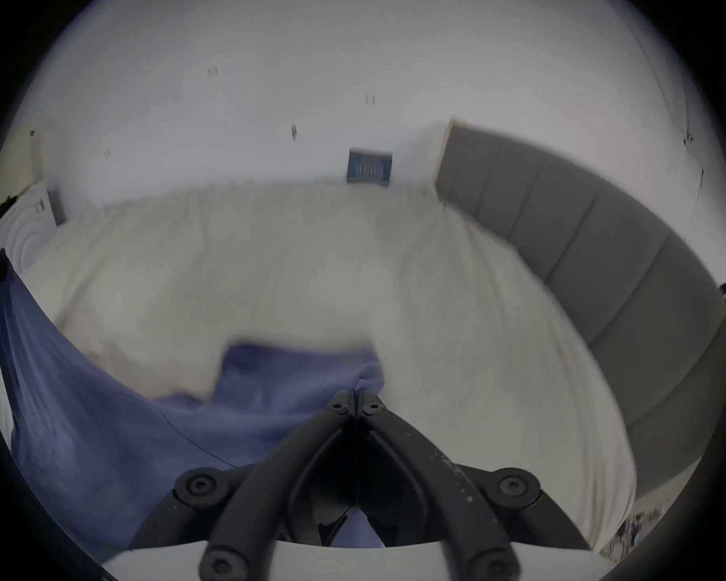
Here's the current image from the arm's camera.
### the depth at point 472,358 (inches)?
10.4 inches

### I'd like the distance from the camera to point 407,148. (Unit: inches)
31.3 inches

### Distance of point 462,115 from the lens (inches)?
27.7 inches

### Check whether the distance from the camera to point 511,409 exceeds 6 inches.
Yes

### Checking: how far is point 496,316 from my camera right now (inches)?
12.5 inches

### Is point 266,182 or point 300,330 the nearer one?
Point 300,330

